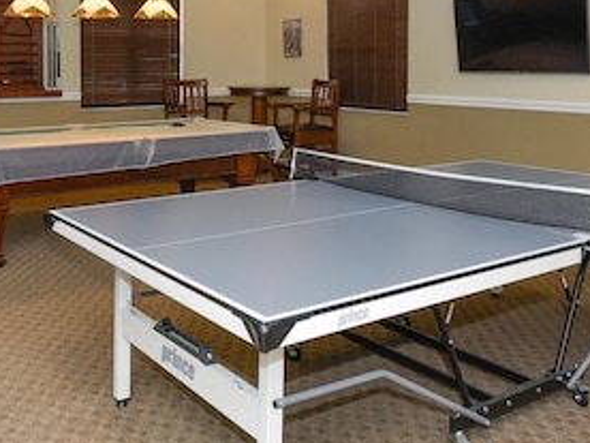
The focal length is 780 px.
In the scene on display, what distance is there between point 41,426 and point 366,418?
1.16 m

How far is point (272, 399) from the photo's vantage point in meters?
2.01

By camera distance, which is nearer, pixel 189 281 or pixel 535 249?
pixel 189 281

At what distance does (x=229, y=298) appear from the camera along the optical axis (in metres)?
1.83

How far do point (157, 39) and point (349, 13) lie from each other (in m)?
2.00

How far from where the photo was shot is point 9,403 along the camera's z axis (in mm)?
2835

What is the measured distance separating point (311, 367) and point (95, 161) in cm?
225

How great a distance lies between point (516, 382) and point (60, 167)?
2.94 m

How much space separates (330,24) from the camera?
7.82 metres

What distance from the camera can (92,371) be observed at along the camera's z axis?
10.4 feet

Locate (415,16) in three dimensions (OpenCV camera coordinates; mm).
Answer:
(1040, -1807, 6939)

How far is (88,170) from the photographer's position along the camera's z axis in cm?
481

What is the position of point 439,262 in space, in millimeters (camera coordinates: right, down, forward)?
(387, 109, 2205)

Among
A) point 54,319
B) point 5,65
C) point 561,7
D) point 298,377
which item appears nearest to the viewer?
point 298,377

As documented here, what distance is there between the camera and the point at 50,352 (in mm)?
3364

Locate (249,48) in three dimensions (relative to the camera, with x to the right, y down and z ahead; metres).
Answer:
(-0.53, -1.94, 8.63)

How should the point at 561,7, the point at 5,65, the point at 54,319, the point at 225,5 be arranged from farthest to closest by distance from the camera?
the point at 225,5
the point at 5,65
the point at 561,7
the point at 54,319

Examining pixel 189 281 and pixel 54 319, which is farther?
pixel 54 319

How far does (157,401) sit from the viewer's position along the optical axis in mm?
2920

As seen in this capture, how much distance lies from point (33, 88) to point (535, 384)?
5.68m

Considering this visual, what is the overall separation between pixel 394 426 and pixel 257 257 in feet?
3.19

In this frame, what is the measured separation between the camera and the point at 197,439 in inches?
104

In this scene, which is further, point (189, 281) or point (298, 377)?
point (298, 377)
